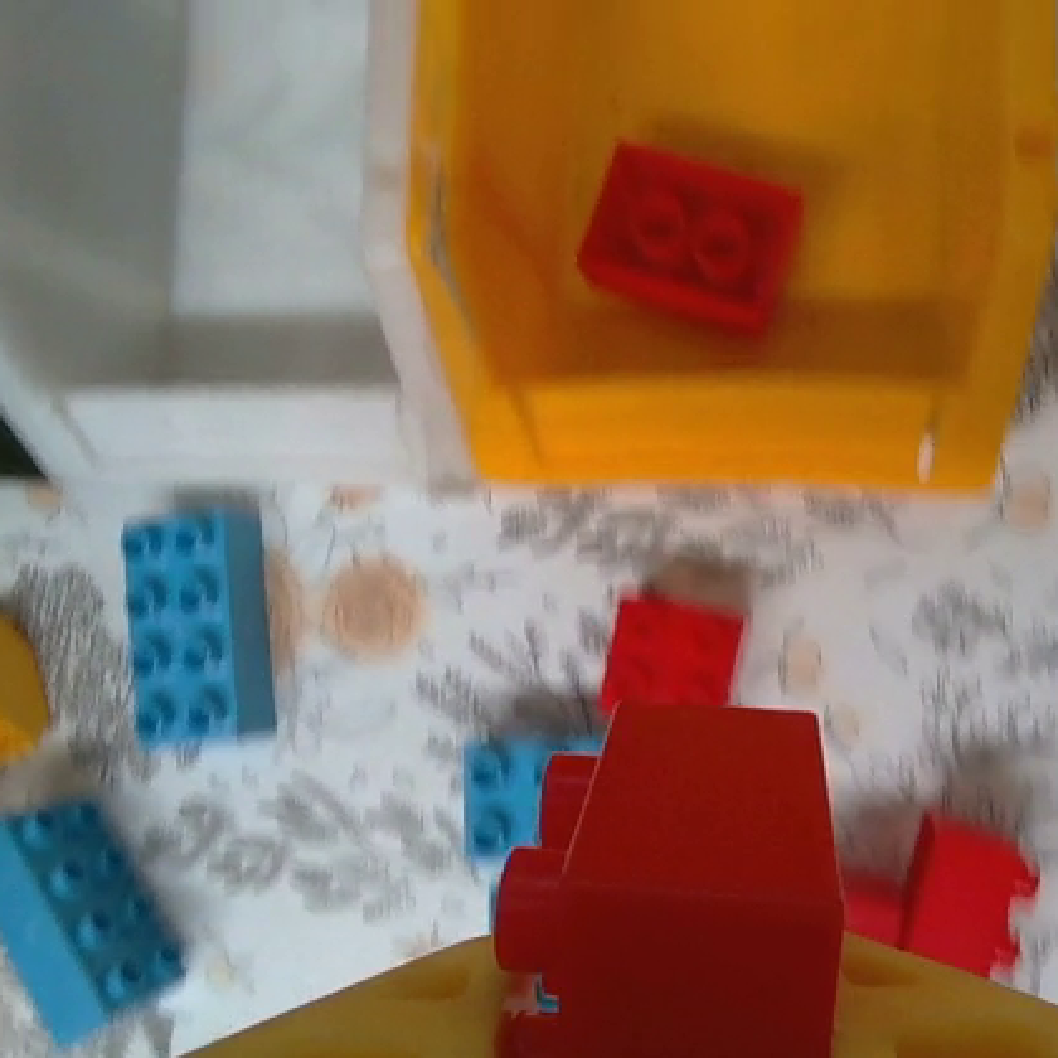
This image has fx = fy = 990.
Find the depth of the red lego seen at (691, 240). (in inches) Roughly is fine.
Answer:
about 9 in
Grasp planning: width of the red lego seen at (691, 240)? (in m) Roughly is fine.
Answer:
about 0.03 m
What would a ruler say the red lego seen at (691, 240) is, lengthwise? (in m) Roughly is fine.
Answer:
about 0.05 m
